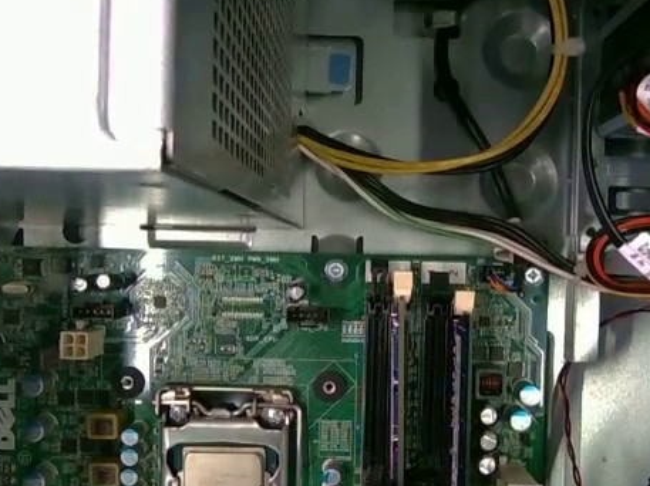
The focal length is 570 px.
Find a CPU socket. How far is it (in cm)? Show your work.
Location: (231, 448)
Edges: (163, 475), (298, 471)
Size in pixels = sqrt((298 - 163)**2 + (475 - 471)**2) = 135 px
Actual size ~ 4.9 cm
Distance = focal length * actual size / size in pixels = 570 * 4.9 / 135 = 20.7 cm
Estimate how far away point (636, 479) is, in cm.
22.6
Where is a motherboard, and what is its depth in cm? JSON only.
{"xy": [127, 411], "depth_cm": 20.8}
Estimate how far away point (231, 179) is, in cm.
9.8
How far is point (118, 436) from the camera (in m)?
0.205
